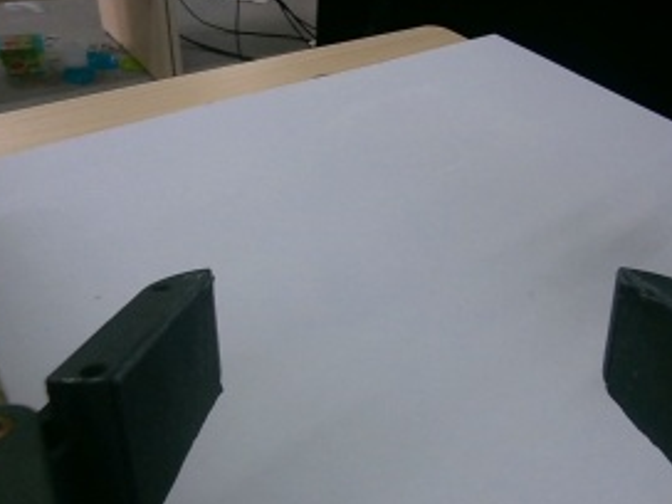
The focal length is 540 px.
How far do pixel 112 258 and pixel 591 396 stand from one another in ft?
0.944

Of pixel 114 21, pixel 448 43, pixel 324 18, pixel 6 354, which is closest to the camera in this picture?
pixel 6 354

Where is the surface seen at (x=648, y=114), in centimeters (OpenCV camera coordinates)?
(33.6, -14.8, 55.5)

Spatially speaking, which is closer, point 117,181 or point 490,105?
point 117,181

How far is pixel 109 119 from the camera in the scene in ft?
1.558

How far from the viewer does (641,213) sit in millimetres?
418

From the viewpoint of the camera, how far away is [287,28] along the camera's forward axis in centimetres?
230.3

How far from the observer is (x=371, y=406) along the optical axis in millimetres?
269

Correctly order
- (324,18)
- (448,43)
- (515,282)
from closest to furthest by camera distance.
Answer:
(515,282)
(448,43)
(324,18)

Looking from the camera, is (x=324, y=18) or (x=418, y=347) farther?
(x=324, y=18)

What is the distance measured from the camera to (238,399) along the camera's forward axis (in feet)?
0.871

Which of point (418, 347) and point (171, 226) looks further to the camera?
point (171, 226)

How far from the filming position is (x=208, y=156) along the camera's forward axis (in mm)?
416

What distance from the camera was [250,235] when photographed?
1.163 feet

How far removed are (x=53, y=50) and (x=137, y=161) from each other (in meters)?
1.879

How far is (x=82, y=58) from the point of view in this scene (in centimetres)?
194.8

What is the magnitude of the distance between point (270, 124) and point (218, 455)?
294 millimetres

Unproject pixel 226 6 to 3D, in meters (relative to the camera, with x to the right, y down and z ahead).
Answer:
(-0.480, -1.084, 2.412)

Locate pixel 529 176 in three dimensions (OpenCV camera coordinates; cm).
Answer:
(16.3, -6.3, 44.1)

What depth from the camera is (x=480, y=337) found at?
1.015 ft

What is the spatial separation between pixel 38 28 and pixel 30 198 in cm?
207.0

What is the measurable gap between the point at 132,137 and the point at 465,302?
0.284 meters

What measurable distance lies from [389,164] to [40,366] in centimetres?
28.0
